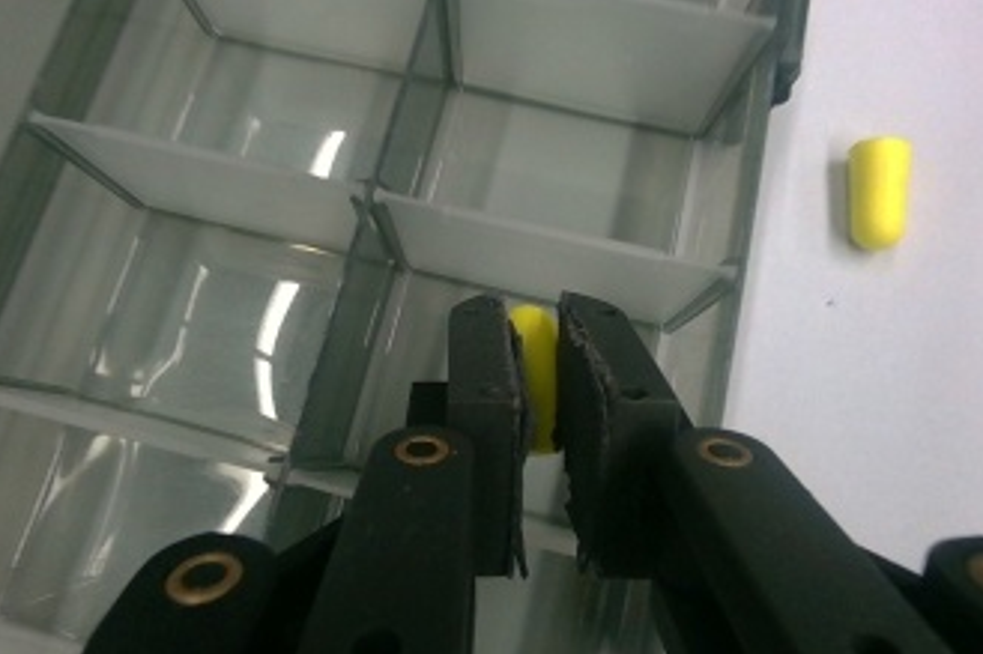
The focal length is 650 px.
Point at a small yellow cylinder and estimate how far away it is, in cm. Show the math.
Location: (876, 153)
Endpoints: (879, 138), (879, 249)
Span in pixels = 249 - 138 = 111 px
Physical span ≈ 2.5 cm
Distance = focal length × physical span / span in pixels = 650 × 2.5 / 111 = 14.6 cm
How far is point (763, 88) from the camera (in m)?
0.120
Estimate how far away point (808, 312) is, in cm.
15.0
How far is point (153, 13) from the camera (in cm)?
15.8
